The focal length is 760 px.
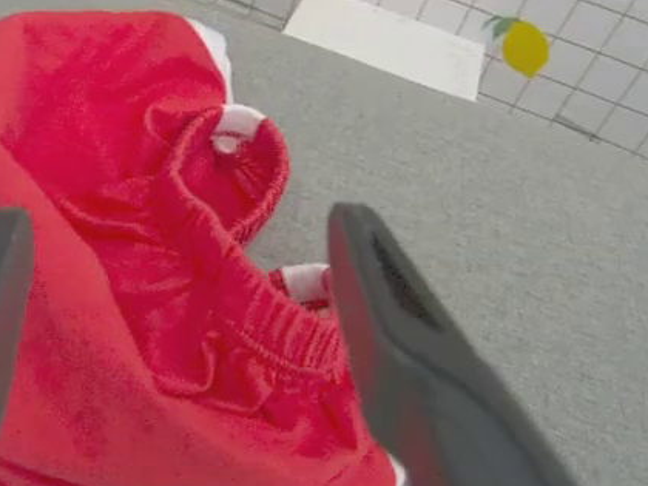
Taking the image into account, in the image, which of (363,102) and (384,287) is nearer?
(384,287)

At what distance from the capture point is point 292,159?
1.133 feet

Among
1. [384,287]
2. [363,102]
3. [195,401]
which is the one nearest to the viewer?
[384,287]

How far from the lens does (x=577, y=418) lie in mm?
291

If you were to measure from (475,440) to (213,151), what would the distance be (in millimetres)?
232

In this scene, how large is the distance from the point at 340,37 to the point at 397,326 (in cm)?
79.7

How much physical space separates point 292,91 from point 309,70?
28mm

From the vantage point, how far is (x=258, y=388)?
0.661ft

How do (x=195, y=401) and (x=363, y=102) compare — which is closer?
(x=195, y=401)

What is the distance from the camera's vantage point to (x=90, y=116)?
27.4cm

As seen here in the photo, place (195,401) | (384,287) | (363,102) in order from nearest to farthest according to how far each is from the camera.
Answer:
(384,287) → (195,401) → (363,102)

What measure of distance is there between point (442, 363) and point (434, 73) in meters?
0.799

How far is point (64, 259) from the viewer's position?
7.24 inches

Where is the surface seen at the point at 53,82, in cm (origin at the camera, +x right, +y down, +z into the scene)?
(-9.9, -6.0, 26.2)

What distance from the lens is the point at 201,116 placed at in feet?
0.888

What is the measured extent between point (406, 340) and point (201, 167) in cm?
21.1

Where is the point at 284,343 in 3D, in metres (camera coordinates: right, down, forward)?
(-0.011, 0.026, 0.207)

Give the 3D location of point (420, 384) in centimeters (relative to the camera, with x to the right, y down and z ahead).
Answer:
(0.9, 1.4, 8.2)

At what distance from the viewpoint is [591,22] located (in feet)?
2.879

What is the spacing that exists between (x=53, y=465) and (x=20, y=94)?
122mm

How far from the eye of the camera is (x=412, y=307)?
92 millimetres

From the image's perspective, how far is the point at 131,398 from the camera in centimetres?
17.7
